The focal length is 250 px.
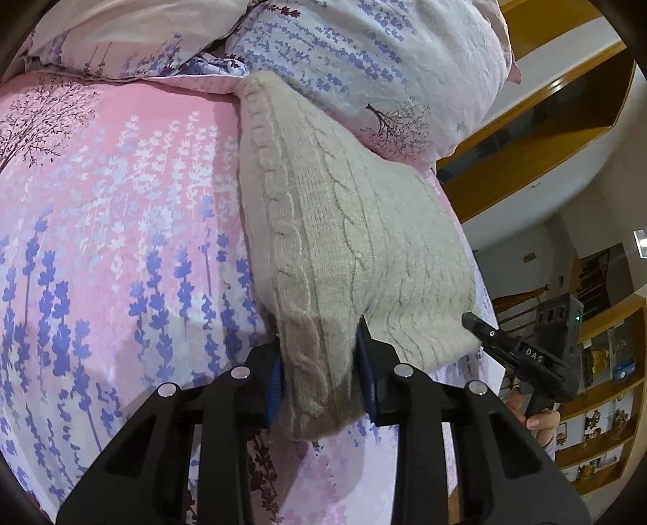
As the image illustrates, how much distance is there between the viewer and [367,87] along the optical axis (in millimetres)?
210

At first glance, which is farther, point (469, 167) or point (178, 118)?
point (469, 167)

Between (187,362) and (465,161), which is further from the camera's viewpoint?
(465,161)

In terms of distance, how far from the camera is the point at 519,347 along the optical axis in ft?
0.600

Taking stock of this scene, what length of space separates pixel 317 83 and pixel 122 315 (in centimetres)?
24.1

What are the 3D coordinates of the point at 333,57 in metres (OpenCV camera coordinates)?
(0.011, -0.195, 0.176)

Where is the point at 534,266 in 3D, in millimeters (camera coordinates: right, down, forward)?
(3298, 51, 2822)

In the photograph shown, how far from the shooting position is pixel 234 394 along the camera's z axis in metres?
0.065

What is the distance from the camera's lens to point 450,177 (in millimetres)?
1453

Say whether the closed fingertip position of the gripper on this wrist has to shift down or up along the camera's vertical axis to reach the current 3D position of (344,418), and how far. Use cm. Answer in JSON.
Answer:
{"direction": "down", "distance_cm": 2.8}

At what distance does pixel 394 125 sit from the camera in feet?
0.870

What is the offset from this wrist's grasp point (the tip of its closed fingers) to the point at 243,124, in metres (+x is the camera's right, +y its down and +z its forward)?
(-0.051, -0.127, 0.010)

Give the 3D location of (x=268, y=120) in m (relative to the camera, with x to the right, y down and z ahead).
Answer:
(-0.031, -0.083, 0.126)

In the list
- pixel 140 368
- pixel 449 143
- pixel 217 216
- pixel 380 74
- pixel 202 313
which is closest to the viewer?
pixel 140 368

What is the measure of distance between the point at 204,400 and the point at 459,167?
1.733 meters

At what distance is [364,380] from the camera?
8.4 cm

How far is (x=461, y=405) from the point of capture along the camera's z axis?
6.0 cm

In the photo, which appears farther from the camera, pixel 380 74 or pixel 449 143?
pixel 449 143

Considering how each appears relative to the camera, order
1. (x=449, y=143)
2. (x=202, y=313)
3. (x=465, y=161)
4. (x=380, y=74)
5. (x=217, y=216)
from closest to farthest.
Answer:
(x=202, y=313)
(x=217, y=216)
(x=380, y=74)
(x=449, y=143)
(x=465, y=161)

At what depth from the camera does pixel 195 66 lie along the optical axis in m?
0.142

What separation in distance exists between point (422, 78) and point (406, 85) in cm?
2.5

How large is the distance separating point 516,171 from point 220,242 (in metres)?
1.690

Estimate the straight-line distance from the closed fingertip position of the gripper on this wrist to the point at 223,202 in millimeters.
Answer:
90

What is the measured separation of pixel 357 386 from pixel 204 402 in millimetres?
61

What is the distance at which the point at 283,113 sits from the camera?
0.127 metres

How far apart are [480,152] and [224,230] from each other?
1680 millimetres

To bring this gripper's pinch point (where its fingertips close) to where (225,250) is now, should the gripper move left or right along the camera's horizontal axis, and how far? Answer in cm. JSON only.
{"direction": "left", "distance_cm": 4.9}
